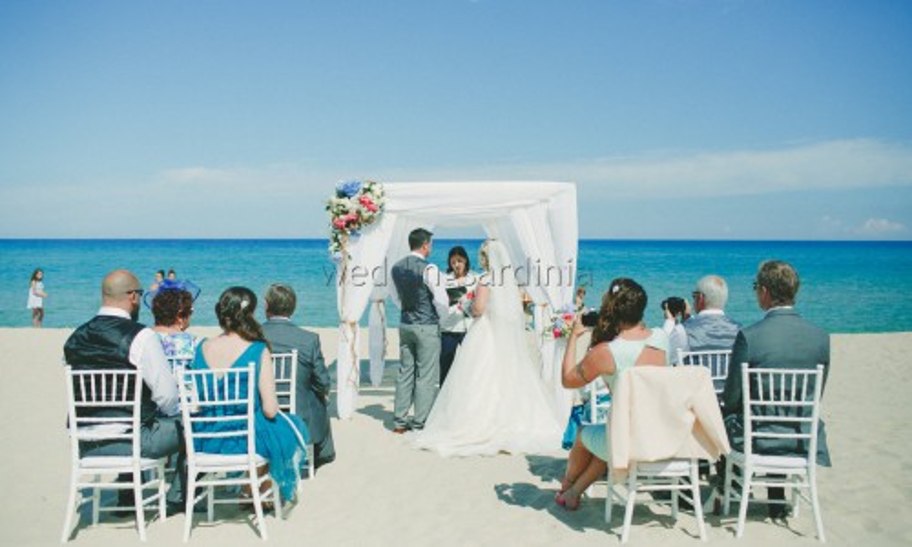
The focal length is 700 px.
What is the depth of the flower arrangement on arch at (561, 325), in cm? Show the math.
Endpoints: (565, 308), (557, 338)
True size ~ 30.7 cm
Size in the image = sqrt((565 - 557)**2 + (338 - 308)**2) = 31 px
Distance from the camera = focal length * true size / size in the image = 700 * 30.7 / 31 = 693.2 cm
